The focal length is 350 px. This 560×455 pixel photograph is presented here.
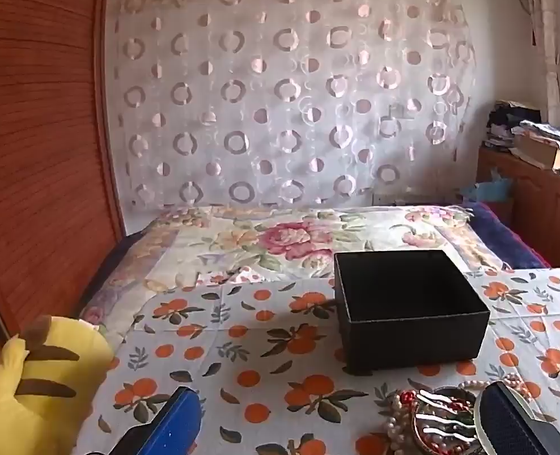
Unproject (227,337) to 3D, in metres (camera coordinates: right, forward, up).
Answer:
(-0.056, 0.346, -0.111)

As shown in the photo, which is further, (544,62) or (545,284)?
(544,62)

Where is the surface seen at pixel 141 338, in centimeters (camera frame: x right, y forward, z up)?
(-15.9, 35.5, -11.5)

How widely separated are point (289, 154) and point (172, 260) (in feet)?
4.17

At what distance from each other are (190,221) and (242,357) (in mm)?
1145

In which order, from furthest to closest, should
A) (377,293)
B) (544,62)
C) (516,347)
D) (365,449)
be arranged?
(544,62) > (377,293) > (516,347) > (365,449)

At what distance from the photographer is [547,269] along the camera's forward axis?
1.346 feet

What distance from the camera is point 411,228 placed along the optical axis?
49.84 inches

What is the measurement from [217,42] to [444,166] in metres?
1.65

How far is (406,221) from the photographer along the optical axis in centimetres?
133.1

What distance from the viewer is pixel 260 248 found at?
1197 mm

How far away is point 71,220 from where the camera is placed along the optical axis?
966 millimetres

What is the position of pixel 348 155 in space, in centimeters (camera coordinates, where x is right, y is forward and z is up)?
(41.5, 214.5, 46.1)

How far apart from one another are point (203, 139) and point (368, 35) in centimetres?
118.3

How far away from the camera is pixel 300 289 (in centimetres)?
42.0

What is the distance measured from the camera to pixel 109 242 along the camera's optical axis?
122.1 cm

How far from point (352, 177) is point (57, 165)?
1729 millimetres

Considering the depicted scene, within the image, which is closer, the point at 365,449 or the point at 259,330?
the point at 365,449

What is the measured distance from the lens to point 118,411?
25.8 cm

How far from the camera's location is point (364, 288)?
37.3 centimetres

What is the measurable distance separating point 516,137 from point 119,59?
2.49 m

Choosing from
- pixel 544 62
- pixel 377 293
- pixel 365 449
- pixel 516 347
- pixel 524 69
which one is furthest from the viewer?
pixel 524 69

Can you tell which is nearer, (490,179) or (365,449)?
(365,449)
